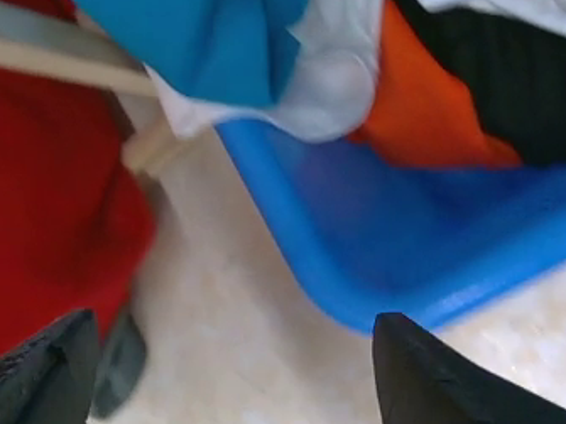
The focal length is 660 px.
[request] Can you see whether the spot at <178, 298> or the spot at <359, 191> is farther from the camera?
[reply] spot at <178, 298>
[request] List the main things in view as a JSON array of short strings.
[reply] ["blue bin", "teal cloth", "white cloth", "orange cloth", "dark cloth", "red cloth", "pale bar", "light-coloured floor", "dark gripper fingers"]
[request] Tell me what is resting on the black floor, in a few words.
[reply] The floor is light beige, not black.
[request] What depth does the camera see the spot at <276, 195> at in inches?
[reply] 10.9
[request] How far off is the blue bin at <506, 233> from whoever took this picture in inches?
[reply] 9.6
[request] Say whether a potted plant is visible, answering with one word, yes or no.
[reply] No
